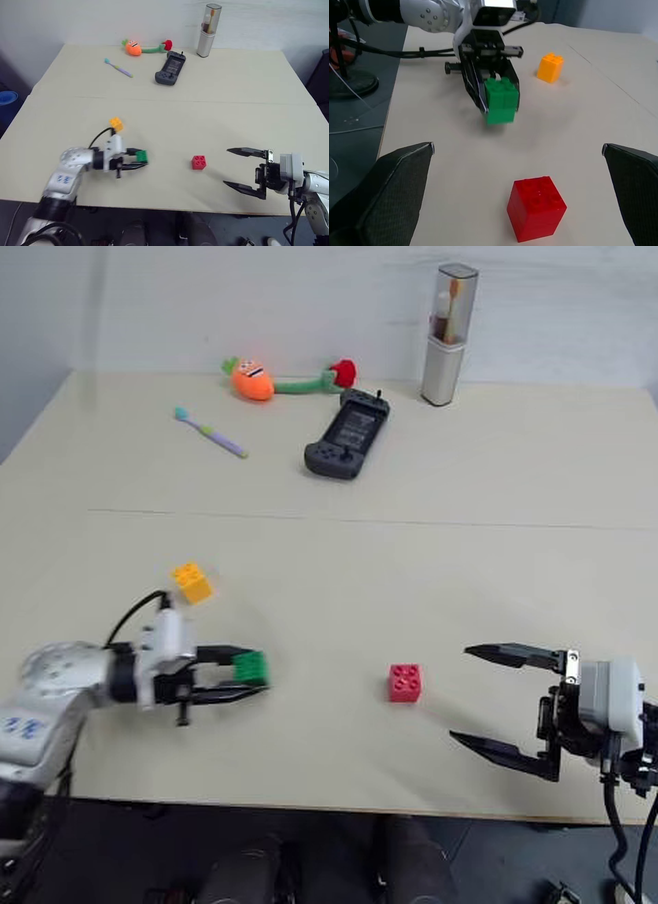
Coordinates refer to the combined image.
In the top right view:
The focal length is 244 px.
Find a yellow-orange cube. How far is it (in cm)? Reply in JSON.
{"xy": [551, 67], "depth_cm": 40.8}
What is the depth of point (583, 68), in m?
0.502
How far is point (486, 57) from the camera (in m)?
0.280
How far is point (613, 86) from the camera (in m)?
0.457
